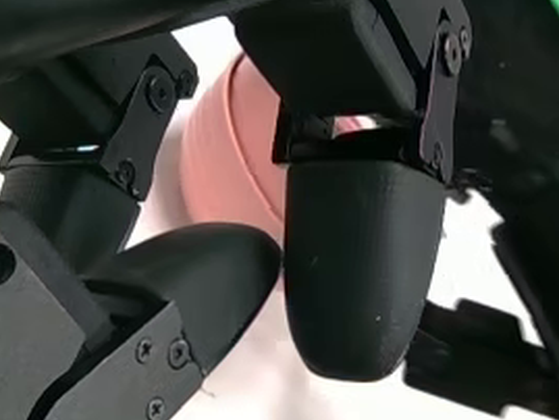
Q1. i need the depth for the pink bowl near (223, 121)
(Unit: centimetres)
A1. 32.2

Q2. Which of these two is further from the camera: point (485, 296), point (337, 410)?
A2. point (485, 296)

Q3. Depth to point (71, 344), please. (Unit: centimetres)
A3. 9.8

